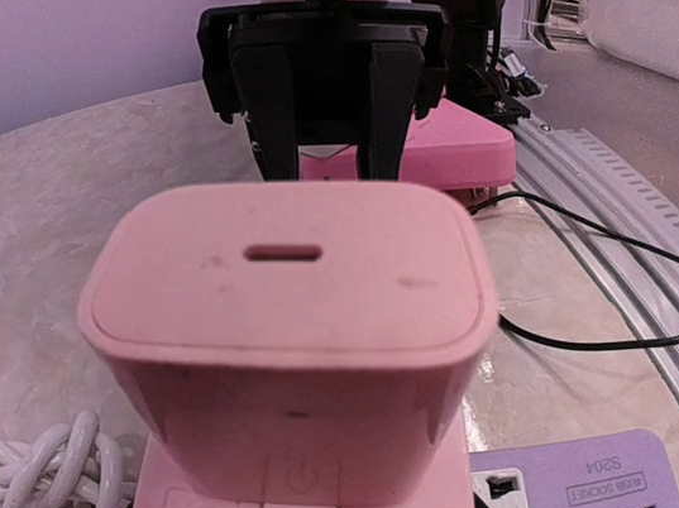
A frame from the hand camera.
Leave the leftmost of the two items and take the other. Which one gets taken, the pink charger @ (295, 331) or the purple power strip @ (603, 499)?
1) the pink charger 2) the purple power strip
2)
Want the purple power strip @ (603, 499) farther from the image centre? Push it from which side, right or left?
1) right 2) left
2)
